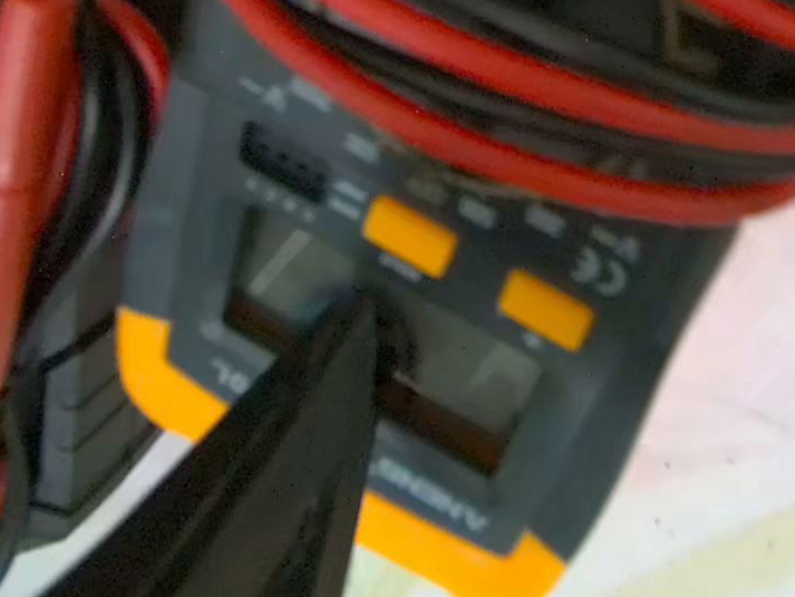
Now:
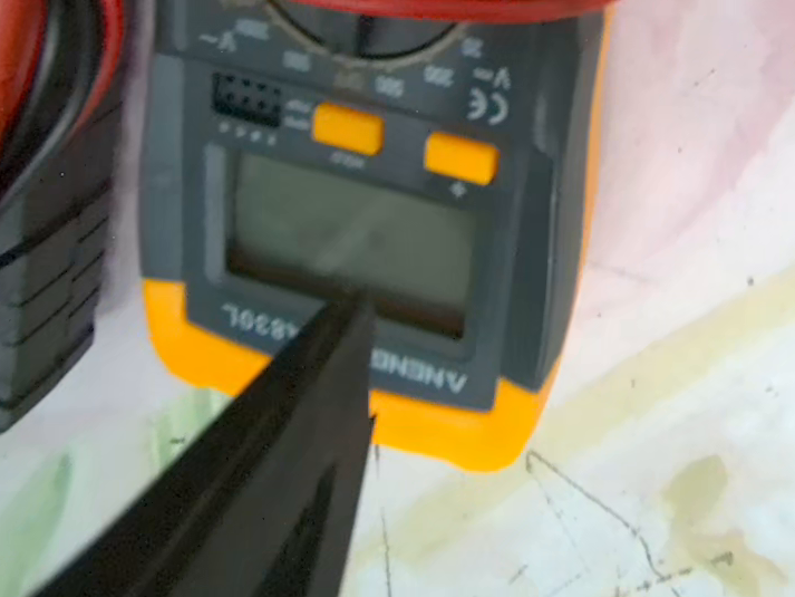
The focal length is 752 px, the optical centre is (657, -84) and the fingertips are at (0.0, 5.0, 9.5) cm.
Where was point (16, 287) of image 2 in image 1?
[70, 388]
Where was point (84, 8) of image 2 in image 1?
[126, 87]
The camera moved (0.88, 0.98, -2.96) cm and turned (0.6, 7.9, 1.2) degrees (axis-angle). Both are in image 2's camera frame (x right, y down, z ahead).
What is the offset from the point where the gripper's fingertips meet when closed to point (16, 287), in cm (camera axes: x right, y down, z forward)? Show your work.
Match in image 1: (70, 388)
Lens distortion: small
Without the rotation = (70, 388) rotated by (-0.6, -7.9, -1.2) degrees = (-112, 477)
Shift in y = 477 - 287 = 190 px
Pixels from centre = 477 - (-84) = 561 px
Depth = (focal length · move down - pixels from centre · move ahead) / shift = (752 · 0.98 - 561 · (-2.96)) / 190 = (736.96 - (-1660.56)) / 190 = 2397.52 / 190 = 12.6 cm
Right of the camera ≈ -10.8 cm
Down from the camera ≈ 5.8 cm
Offset = (right, down, depth) - fingertips = (-10.8, 5.8, 12.6) - (0.0, 5.0, 9.5) = (-10.8, 0.8, 3.1) cm
Is that point where the fingertips would close? no
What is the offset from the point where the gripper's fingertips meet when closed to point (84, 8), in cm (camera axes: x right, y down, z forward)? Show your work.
Match in image 1: (126, 87)
Lens distortion: small
Without the rotation = (126, 87) rotated by (-0.6, -7.9, -1.2) degrees = (-45, 130)
Shift in x = -45 - 84 = -129 px
Pixels from centre = -45 - 657 = -702 px
Depth = (focal length · move right - pixels from centre · move ahead) / shift = (752 · 0.88 - (-702) · (-2.96)) / (-129) = (661.76 - 2077.92) / (-129) = -1416.16 / (-129) = 11.0 cm
Right of the camera = (x - centre x) · depth / focal length = (84 - 657) · 11.0 / 752 = -8.4 cm
Down from the camera = (y - centre y) · depth / focal length = (8 - (-84)) · 11.0 / 752 = 1.3 cm
Offset = (right, down, depth) - fingertips = (-8.4, 1.3, 11.0) - (0.0, 5.0, 9.5) = (-8.4, -3.7, 1.5) cm
Is that point where the fingertips would close? no
